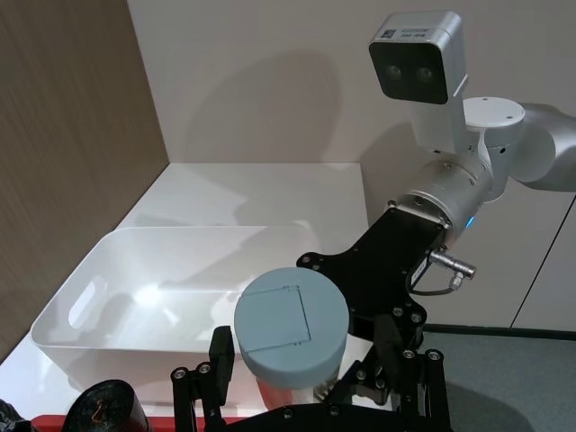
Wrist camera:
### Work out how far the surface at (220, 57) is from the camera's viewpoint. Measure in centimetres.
about 76.0 centimetres

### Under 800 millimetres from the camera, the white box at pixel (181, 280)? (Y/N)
Y

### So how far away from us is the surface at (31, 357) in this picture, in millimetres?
about 466 millimetres

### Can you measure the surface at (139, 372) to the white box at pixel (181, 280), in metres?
about 0.192 metres

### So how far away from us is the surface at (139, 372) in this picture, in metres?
about 0.354 metres

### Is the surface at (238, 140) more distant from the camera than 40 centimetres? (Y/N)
Y

